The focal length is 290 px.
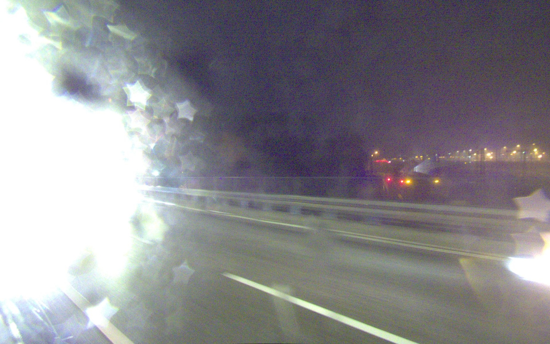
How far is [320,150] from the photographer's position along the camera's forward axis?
222 ft

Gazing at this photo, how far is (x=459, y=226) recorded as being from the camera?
664cm

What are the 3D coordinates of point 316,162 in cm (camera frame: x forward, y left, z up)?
(7207, -1167, 213)

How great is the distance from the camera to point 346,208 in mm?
7665

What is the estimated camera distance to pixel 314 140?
71683 mm

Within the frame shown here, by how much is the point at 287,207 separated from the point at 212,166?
2941 centimetres

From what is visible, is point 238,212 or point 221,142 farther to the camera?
point 221,142

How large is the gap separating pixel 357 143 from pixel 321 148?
14.5 meters

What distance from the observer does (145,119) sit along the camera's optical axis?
49746 mm

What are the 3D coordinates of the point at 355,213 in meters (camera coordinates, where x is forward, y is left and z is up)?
(8.67, -2.56, -1.26)

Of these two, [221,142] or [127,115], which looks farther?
[127,115]

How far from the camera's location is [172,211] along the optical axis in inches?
458

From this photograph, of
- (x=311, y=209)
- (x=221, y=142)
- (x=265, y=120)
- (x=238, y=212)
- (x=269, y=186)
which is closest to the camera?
(x=311, y=209)

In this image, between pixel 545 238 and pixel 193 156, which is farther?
pixel 193 156

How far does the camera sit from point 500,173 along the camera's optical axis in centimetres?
760

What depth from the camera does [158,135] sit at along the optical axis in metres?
43.7

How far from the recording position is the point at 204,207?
1225 centimetres

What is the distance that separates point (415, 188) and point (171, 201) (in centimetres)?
1164

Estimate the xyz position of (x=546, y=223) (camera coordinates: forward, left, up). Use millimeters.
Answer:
(4954, -4780, -888)

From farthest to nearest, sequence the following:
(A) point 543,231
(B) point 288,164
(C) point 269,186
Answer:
(B) point 288,164, (C) point 269,186, (A) point 543,231

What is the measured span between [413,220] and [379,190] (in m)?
2.65

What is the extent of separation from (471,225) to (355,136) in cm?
7279

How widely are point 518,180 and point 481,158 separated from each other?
5910cm
